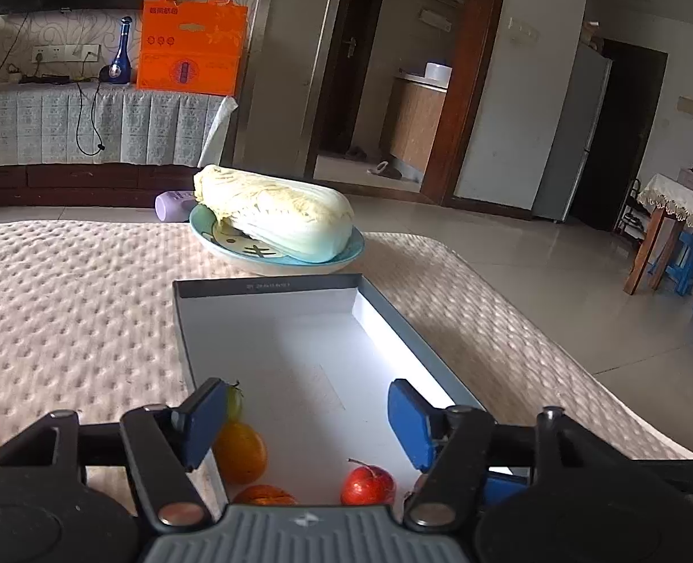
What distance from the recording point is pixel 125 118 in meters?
1.409

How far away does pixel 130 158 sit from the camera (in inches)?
59.08

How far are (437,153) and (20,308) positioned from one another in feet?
8.987

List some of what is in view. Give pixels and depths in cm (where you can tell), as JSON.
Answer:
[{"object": "shallow grey-rimmed box", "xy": [275, 284], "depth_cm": 35.8}, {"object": "red fruit", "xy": [368, 484], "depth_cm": 20.6}, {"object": "cabbage", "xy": [275, 213], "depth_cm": 44.6}, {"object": "green fruit", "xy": [234, 401]}, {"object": "blue plate", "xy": [351, 252], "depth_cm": 47.7}, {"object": "tangerine", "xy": [264, 495]}]

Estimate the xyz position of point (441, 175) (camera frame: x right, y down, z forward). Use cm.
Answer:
(63.4, -69.2, 270.4)

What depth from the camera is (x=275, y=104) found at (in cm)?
199.0

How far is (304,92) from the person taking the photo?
2.013 meters

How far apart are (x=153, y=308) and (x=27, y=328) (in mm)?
115

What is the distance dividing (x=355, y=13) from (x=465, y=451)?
3.632 m

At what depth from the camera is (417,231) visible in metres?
2.256

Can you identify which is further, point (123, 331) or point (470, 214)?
point (470, 214)

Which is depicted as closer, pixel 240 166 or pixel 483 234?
pixel 240 166

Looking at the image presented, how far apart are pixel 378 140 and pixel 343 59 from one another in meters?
0.797

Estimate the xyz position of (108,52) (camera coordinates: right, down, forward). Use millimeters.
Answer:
(-1085, -1091, 1553)

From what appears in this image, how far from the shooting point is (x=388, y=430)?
28.5 cm

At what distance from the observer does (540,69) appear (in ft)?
7.963

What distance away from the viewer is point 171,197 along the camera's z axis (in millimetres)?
1551

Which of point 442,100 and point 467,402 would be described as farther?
point 442,100
